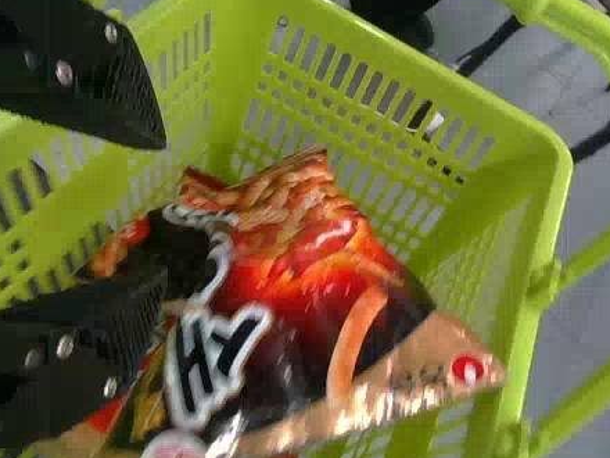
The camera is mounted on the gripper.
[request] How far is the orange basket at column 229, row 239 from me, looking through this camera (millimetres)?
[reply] I can't tell, because I don't see any orange basket.
